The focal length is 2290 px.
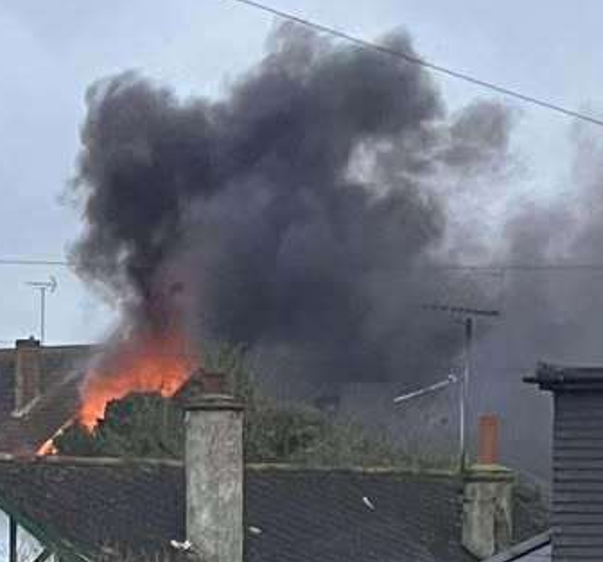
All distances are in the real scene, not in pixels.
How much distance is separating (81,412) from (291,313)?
7412mm

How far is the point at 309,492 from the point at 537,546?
341 inches

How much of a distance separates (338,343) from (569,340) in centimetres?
794

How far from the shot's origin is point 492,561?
84.1ft

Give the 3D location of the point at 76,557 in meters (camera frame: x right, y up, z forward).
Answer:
(-2.79, -3.43, 28.35)

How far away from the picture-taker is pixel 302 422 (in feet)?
167

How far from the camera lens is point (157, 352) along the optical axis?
176 ft

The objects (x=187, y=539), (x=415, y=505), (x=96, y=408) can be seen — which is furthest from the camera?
(x=96, y=408)

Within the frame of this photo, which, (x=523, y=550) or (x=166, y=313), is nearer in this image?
(x=523, y=550)

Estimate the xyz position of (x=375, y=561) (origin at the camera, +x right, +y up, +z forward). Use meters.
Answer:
(1.05, -3.96, 32.51)

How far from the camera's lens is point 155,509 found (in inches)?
1231

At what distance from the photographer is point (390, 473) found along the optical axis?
1448 inches

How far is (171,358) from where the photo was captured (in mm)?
53495

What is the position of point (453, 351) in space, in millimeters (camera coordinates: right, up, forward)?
(4096, -1892, 62117)

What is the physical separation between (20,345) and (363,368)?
1391 cm

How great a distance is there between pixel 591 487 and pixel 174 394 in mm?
26590

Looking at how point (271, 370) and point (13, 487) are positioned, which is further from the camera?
point (271, 370)

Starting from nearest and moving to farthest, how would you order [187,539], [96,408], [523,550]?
1. [523,550]
2. [187,539]
3. [96,408]

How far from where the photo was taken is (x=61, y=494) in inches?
1193

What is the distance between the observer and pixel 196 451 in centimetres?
3067

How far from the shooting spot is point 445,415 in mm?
61641

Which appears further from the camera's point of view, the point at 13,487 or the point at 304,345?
the point at 304,345

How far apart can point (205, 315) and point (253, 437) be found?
7605mm
